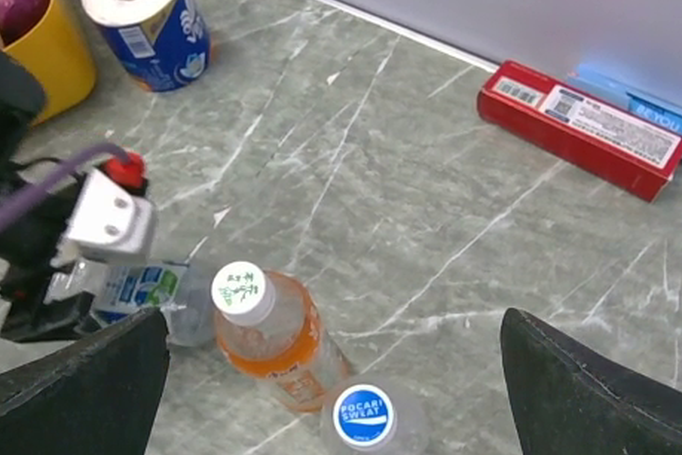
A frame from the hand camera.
**The arm nudges the blue cap located at (363, 414) directly toward the white cap located at (244, 292). In which image direction does the blue cap located at (363, 414) move, left or right?
A) left
B) right**
A

**If the image is read out row by row starting from the top, is the blue cap located at (363, 414) reached after the white cap located at (244, 292)?
A) yes
B) no**
A

**A vertical partition drawn in the image halfway between the blue cap located at (363, 414) and the white cap located at (244, 292) splits the picture in two. Which part holds the blue cap located at (363, 414): right or left?
A) right
B) left**
A

**Scanning the photo from top to bottom, which of the orange bottle located at (274, 339) or the blue cap located at (363, 414) would you reach first?
A) the blue cap
B) the orange bottle**
B

